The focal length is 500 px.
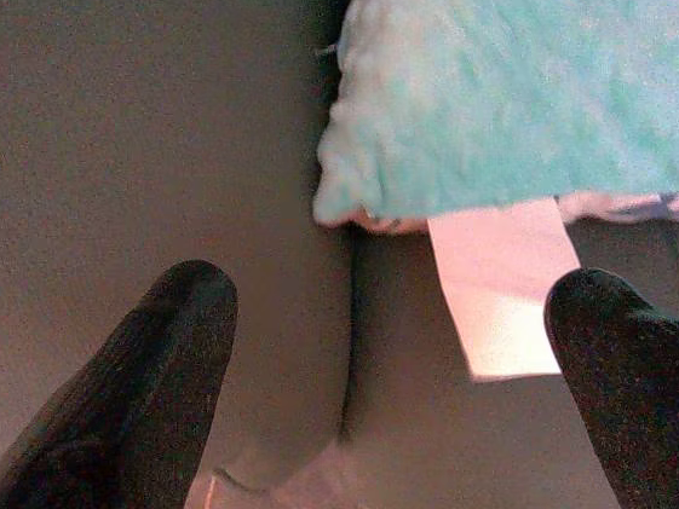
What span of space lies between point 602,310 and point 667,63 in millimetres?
114

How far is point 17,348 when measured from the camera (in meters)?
0.139

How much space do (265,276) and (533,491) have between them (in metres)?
0.151

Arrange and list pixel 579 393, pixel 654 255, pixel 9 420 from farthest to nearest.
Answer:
pixel 654 255
pixel 9 420
pixel 579 393

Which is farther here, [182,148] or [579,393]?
[182,148]

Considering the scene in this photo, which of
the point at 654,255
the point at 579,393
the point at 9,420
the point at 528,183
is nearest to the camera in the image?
the point at 579,393

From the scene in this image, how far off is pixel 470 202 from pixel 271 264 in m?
0.074

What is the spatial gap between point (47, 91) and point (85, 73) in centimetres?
1.2

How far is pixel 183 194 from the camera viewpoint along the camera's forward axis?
16.1cm

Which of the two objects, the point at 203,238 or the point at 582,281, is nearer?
the point at 582,281

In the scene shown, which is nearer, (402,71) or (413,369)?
(402,71)

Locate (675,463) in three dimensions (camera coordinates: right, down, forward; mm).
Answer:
(44, 27, 62)

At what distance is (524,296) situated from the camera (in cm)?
17.4

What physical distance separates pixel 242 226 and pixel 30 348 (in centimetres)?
7.1

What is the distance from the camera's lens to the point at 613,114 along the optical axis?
156mm

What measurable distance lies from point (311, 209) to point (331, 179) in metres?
0.021

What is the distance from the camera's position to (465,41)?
157mm

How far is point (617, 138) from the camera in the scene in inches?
6.21

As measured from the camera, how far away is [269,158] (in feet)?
0.605

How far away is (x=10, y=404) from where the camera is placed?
5.57 inches

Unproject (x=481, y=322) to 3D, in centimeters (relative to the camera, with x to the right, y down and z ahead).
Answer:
(5.2, 2.5, 18.0)

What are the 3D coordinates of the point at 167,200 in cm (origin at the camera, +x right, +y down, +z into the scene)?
(-5.5, -1.7, 15.8)

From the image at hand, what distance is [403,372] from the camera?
0.211 meters
